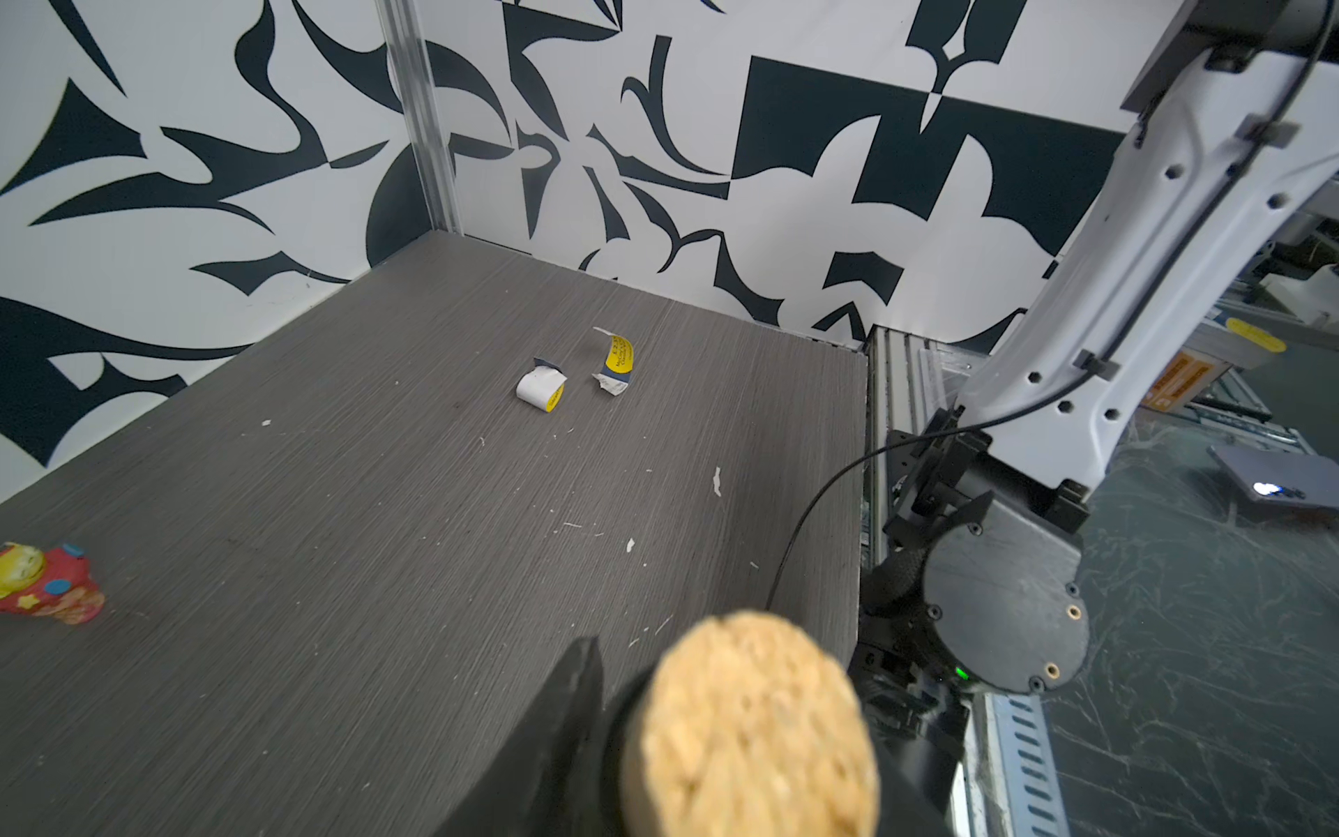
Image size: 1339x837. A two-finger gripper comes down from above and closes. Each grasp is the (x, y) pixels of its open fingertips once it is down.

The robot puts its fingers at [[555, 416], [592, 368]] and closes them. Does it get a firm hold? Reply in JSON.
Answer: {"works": false, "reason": "slips"}

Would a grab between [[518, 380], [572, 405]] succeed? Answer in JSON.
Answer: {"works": true}

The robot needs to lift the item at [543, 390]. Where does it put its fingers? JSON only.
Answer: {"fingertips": [[515, 379], [575, 405]]}

